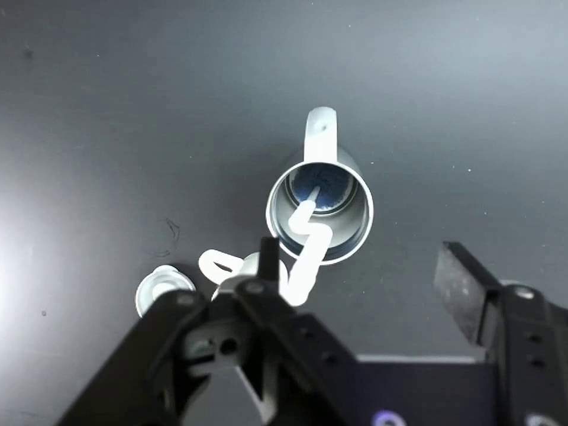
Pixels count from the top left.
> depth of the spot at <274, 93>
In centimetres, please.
Approximately 54.9 cm
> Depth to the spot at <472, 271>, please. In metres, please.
Approximately 0.138 m
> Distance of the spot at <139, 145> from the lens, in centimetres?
Approximately 57.7 cm
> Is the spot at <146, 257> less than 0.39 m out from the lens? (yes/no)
No
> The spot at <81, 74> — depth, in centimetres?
Approximately 56.6 cm
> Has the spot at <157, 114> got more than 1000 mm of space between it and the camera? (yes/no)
No
